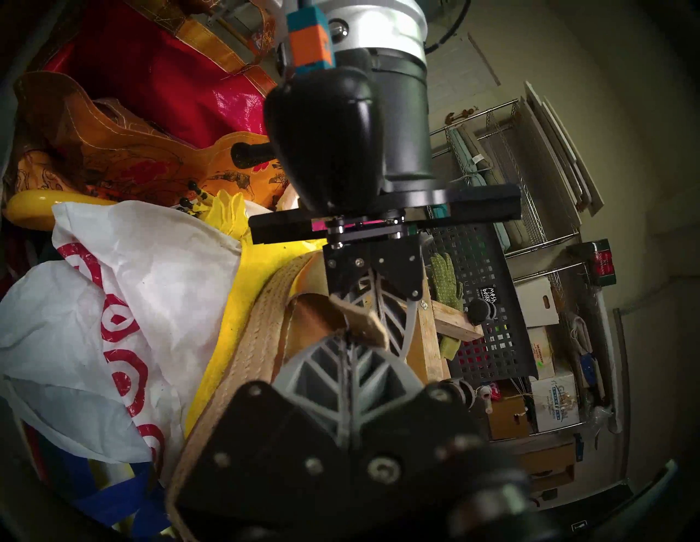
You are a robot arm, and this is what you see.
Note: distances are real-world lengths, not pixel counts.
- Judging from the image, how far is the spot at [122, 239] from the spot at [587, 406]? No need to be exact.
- 2.5 metres
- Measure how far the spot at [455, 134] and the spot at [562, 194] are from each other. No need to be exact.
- 1.0 metres
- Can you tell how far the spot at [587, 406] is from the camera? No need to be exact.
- 1.5 metres
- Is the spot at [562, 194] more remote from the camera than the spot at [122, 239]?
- Yep
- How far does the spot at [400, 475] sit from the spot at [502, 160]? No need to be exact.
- 2.7 metres
